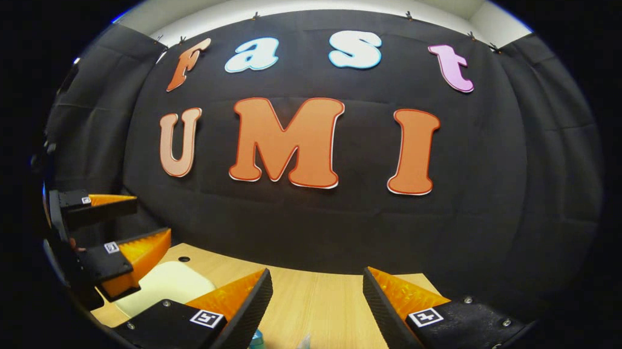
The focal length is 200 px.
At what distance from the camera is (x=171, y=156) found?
66.3cm

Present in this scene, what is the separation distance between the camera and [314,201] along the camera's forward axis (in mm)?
604

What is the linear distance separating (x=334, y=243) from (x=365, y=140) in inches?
15.59

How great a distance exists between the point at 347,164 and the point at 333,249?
33.3 centimetres

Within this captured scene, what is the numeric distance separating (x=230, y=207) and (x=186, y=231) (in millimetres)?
307

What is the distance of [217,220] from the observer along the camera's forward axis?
67.0 centimetres

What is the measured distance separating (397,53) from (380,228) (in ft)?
2.328

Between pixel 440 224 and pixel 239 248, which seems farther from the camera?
pixel 239 248

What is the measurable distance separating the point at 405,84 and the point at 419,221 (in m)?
0.523

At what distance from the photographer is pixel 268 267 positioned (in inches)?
25.80

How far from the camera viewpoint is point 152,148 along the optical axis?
0.676 meters

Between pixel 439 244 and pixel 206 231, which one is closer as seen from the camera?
pixel 439 244

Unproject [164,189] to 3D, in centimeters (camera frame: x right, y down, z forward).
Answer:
(-65.3, 6.1, 68.9)

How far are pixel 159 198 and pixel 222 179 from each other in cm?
41.0

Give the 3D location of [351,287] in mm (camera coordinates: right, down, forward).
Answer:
(136, 436, 550)

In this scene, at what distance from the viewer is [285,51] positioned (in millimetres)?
582

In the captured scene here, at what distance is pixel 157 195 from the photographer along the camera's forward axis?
700 mm

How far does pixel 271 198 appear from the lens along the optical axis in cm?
62.4

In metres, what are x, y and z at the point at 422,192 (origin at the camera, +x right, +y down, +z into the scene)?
(0.360, 0.060, 0.554)

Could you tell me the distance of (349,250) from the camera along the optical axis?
617 mm

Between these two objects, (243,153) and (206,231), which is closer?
(243,153)
